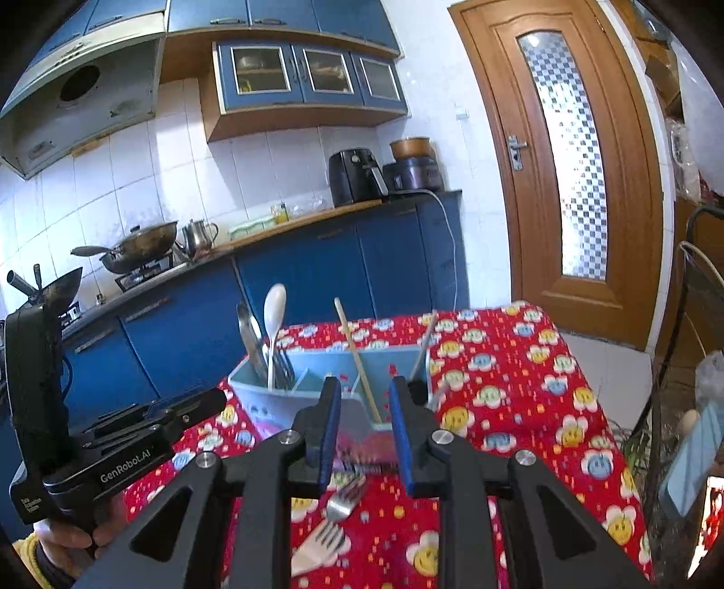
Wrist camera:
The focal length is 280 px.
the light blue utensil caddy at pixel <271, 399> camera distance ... 22.8 centimetres
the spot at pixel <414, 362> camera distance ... 24.3 centimetres
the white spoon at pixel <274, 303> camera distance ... 28.5 centimetres
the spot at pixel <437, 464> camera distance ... 7.1 centimetres
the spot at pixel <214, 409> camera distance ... 16.6 centimetres
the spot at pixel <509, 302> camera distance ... 146.5 centimetres
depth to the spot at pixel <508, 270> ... 139.1 centimetres
